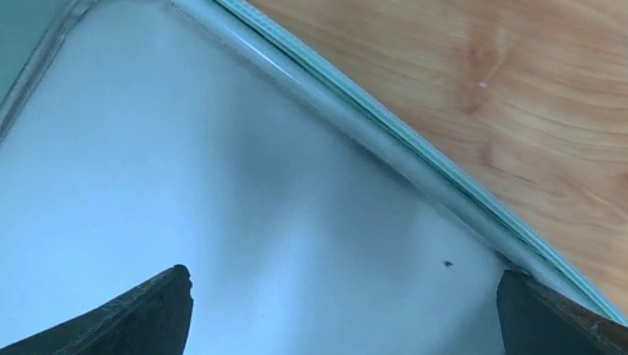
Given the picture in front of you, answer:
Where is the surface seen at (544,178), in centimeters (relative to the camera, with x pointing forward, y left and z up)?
(20.8, -9.1, 0.0)

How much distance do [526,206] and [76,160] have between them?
174 millimetres

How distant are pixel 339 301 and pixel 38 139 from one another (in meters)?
0.129

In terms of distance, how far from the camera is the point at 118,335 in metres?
0.103

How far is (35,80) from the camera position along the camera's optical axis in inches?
7.94

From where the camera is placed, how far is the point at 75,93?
204 mm

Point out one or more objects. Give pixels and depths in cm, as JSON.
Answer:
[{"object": "bare tray floor", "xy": [184, 201], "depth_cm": 21.1}]

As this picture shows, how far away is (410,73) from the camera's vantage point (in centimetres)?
20.2

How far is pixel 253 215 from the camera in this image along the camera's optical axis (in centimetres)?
21.2

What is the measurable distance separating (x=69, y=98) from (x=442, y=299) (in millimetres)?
161

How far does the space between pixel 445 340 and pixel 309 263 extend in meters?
0.065

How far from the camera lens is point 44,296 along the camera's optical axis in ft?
0.717

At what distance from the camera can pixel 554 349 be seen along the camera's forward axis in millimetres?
105

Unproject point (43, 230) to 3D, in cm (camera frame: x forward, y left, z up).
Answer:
(21.4, 10.4, -2.1)

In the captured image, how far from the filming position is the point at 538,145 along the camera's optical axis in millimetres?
205
